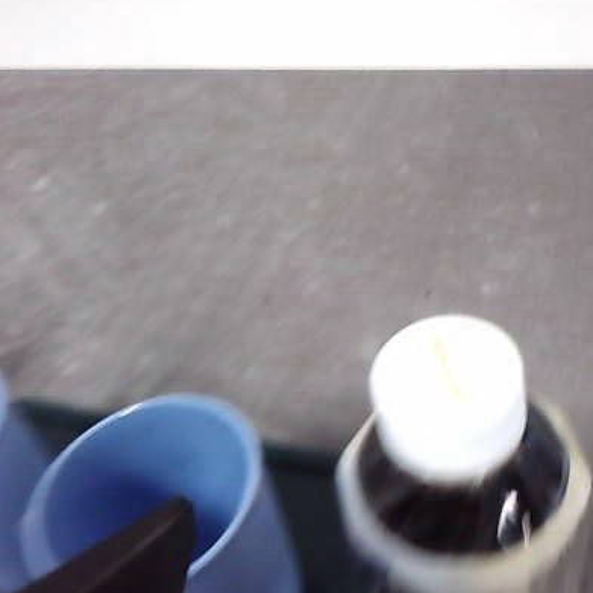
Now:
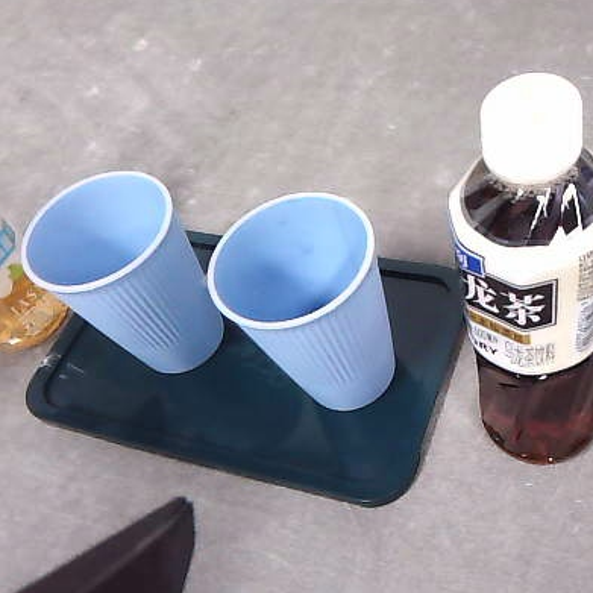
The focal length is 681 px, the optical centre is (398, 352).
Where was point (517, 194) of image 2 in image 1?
[435, 479]
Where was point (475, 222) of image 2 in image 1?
[379, 507]
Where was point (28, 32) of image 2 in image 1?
out of view
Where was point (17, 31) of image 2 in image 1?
out of view
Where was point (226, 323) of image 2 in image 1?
hidden
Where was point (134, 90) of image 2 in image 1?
[25, 234]
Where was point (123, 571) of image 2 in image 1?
on the gripper
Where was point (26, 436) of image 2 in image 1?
out of view
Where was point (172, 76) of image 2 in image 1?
[70, 220]
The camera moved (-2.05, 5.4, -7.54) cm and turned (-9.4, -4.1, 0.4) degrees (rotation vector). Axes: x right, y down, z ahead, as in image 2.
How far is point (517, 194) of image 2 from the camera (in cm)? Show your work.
Same point in image 1: (435, 479)
Lens distortion: small
Without the rotation = (435, 479) rotated by (9.4, 4.1, -0.4) degrees = (484, 366)
Shift in y = 366 − 194 = 172 px
Pixels from centre = 366 − 352 = 14 px
Depth = (focal length × move down − pixels from centre × move ahead) / shift = (681 × 5.4 − 14 × (-7.54)) / 172 = (3677.4 − (-105.56)) / 172 = 3782.96 / 172 = 22.0 cm
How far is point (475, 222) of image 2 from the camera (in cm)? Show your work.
Same point in image 1: (379, 507)
Lens distortion: small
Without the rotation = (379, 507) rotated by (9.4, 4.1, -0.4) degrees = (428, 393)
Shift in y = 393 − 222 = 171 px
Pixels from centre = 393 − 352 = 41 px
Depth = (focal length × move down − pixels from centre × move ahead) / shift = (681 × 5.4 − 41 × (-7.54)) / 171 = (3677.4 − (-309.14)) / 171 = 3986.54 / 171 = 23.3 cm
